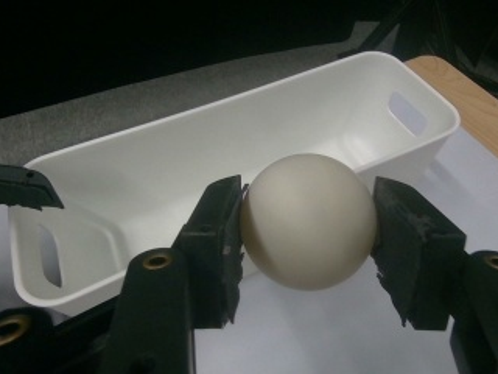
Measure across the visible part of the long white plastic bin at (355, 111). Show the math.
Physical size ≈ 27.9 cm
Edge pixels: (13, 253), (430, 89)
Size in the image = √((430 - 13)² + (253 - 89)²) = 448 px
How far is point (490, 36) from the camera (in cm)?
118.0
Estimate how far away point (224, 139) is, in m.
0.264
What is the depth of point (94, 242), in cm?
25.1
